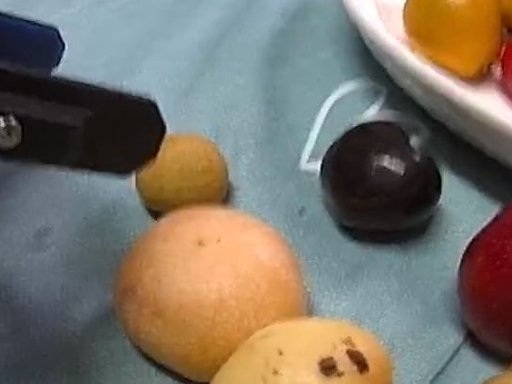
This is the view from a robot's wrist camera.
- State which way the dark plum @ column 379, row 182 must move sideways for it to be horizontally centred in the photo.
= left
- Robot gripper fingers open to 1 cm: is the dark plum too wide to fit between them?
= yes
